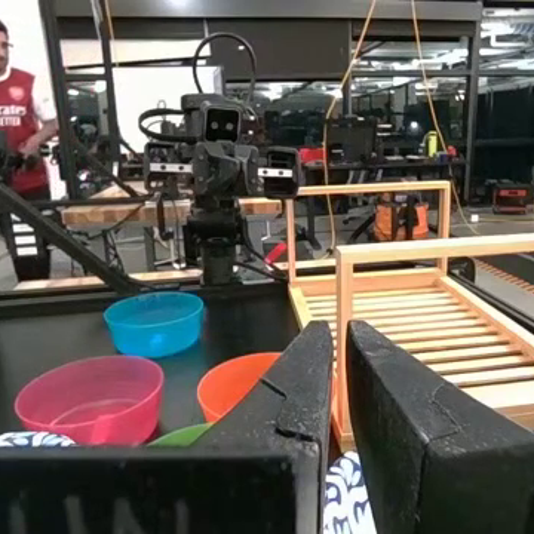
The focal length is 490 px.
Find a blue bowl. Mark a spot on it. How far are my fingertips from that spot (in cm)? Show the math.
Where the fingertips would meet: at (349, 347), depth: about 10.9 cm
Blue bowl: at (163, 335), depth: about 55.3 cm
Ahead = object depth - fingertip depth = 55.3 - 10.9 = 44.4 cm
Right of the fingertips: about -16.8 cm
Down from the fingertips: about 6.3 cm
Distance = sqrt(ahead^2 + right^2 + down^2) = sqrt(44.4^2 + (-16.8)^2 + 6.3^2) = 47.9 cm
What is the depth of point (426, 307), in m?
0.642
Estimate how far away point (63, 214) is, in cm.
173.9
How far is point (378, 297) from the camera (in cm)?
69.4
